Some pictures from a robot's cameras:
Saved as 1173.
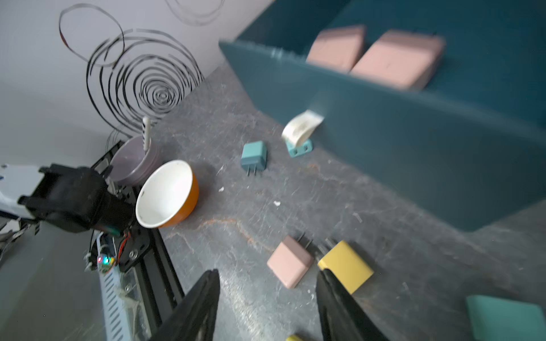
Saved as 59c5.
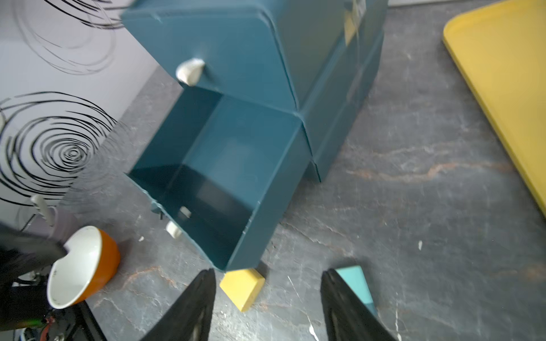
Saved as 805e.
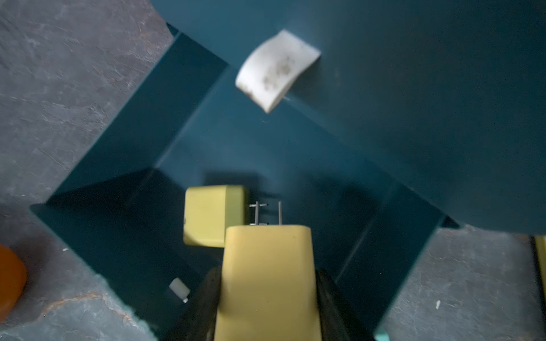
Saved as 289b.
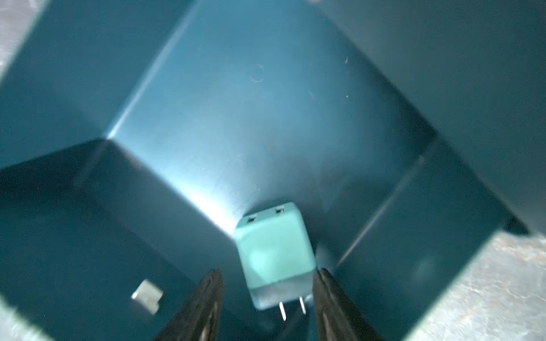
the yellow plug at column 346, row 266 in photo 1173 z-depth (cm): 21
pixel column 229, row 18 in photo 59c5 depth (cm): 11
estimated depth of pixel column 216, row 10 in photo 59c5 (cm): 11
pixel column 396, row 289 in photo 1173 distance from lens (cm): 21
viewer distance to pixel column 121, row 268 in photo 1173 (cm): 34
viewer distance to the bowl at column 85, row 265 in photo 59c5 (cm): 36
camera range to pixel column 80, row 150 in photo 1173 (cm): 55
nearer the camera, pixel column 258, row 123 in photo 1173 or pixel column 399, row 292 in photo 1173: pixel column 399, row 292 in photo 1173
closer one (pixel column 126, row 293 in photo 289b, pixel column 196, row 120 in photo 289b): pixel column 126, row 293 in photo 289b
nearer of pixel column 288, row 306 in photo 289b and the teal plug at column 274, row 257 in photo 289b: teal plug at column 274, row 257 in photo 289b
